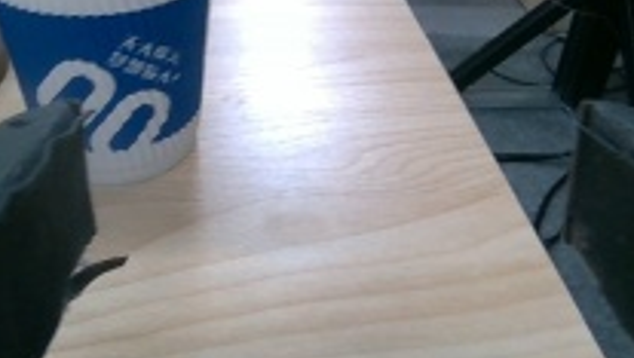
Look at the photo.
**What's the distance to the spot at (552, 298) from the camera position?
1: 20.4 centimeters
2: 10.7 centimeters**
1

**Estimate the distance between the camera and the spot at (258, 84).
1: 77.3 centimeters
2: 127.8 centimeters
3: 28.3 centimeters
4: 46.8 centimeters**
3

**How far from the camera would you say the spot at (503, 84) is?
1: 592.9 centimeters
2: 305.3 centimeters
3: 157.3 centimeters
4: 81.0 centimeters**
3

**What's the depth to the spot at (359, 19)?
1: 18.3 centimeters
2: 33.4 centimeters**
2

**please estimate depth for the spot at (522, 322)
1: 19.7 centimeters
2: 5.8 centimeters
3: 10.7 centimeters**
1

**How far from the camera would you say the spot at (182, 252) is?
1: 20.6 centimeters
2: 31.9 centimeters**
1

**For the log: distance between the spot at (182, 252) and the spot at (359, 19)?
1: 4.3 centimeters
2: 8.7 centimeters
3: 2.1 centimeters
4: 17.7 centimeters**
4

